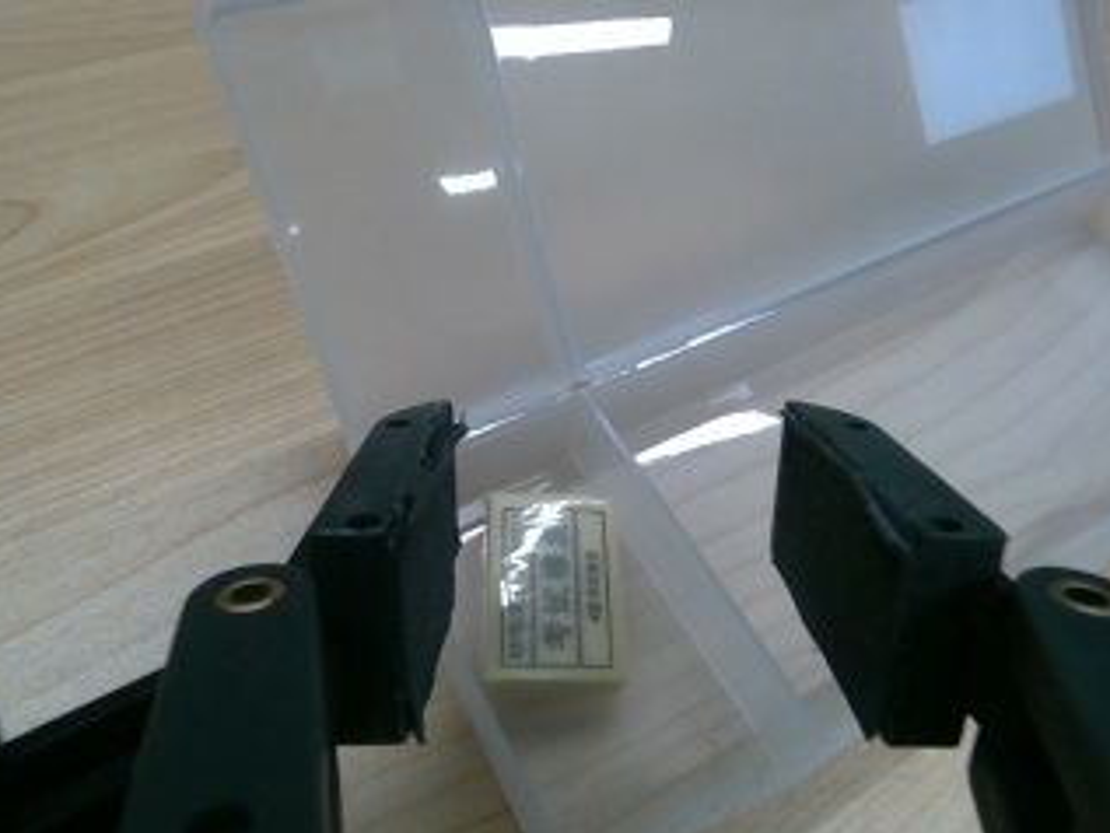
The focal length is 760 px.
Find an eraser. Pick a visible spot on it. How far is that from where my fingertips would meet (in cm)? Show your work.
Where the fingertips would meet: pixel (607, 470), depth ≈ 11.4 cm
Eraser: pixel (551, 589), depth ≈ 12.6 cm
Forward = object depth − fingertip depth = 12.6 − 11.4 = 1.2 cm
Right of the fingertips ≈ -0.8 cm
Down from the fingertips ≈ 2.1 cm
Distance = √(forward² + right² + down²) = √(1.2² + (-0.8)² + 2.1²) = 2.5 cm
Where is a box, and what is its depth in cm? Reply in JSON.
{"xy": [649, 218], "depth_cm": 14.3}
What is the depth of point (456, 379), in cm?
12.9
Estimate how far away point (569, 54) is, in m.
0.13
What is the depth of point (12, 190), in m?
0.18
